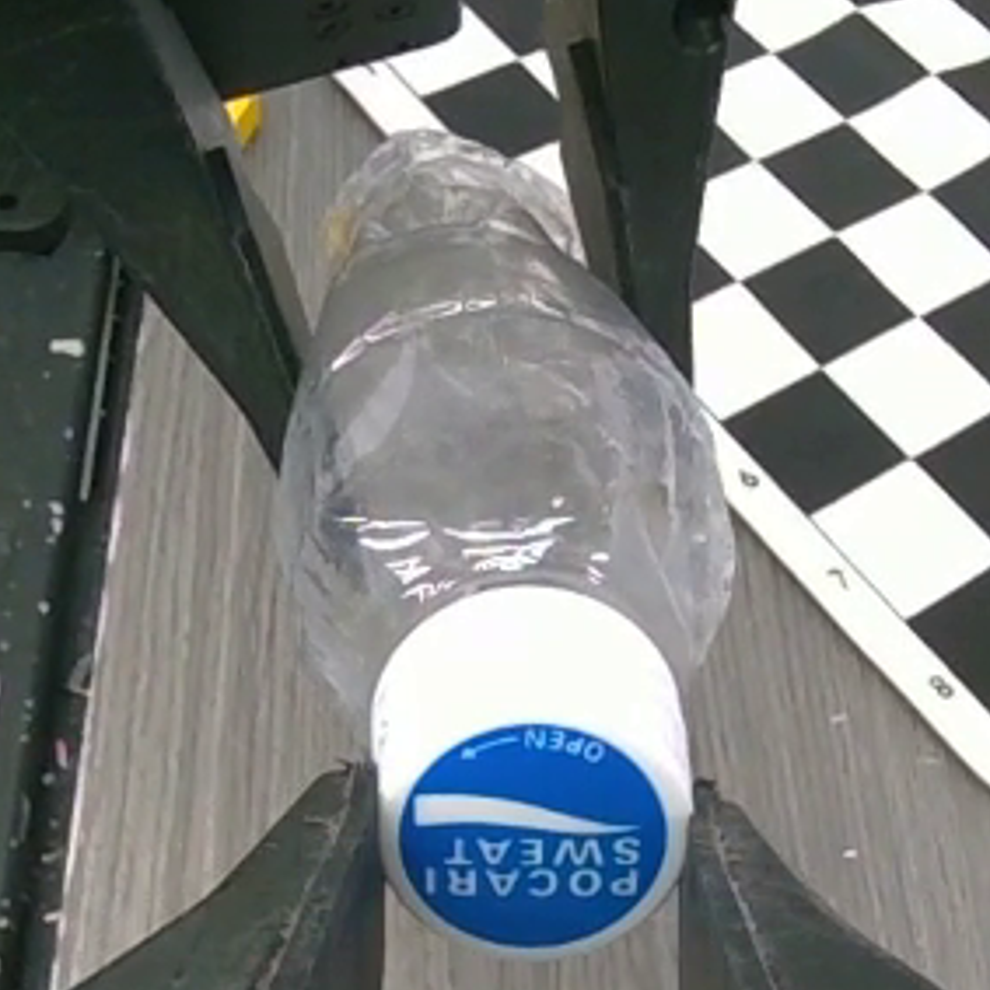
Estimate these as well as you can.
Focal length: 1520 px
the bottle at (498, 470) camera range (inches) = 6.7
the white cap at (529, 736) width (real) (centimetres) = 2.8
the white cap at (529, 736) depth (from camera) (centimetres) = 13.4
